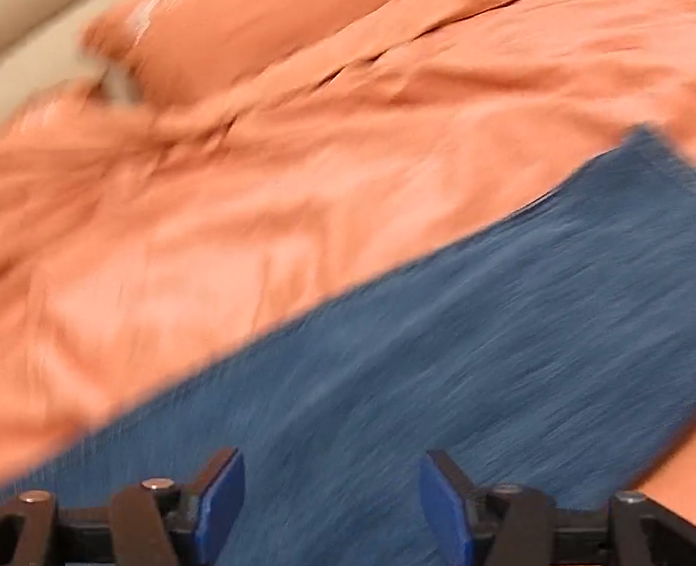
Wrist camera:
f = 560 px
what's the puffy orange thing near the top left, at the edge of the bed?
Looks like a pillow
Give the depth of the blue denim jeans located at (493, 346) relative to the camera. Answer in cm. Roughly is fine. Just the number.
25
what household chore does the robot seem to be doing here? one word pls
Folding
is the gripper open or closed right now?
It's open
